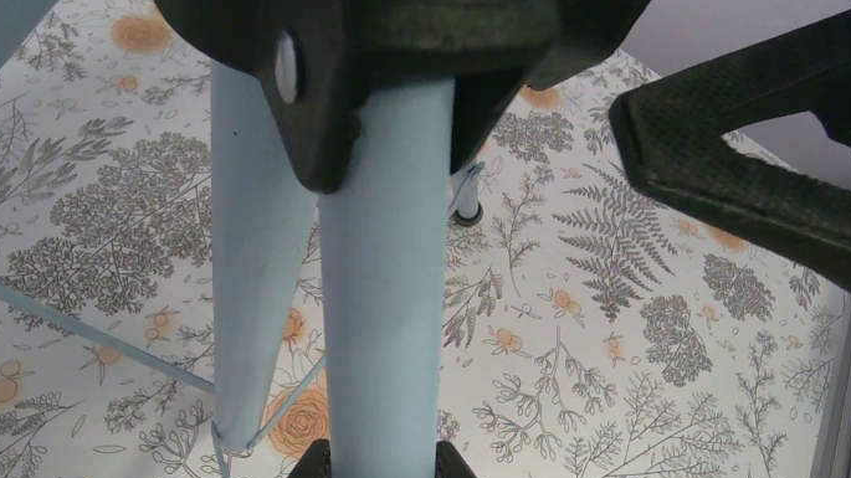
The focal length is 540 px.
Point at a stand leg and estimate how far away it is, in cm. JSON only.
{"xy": [384, 214], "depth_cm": 5.7}
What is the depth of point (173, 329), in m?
0.286
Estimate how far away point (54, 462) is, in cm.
24.1
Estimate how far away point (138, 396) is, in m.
0.265
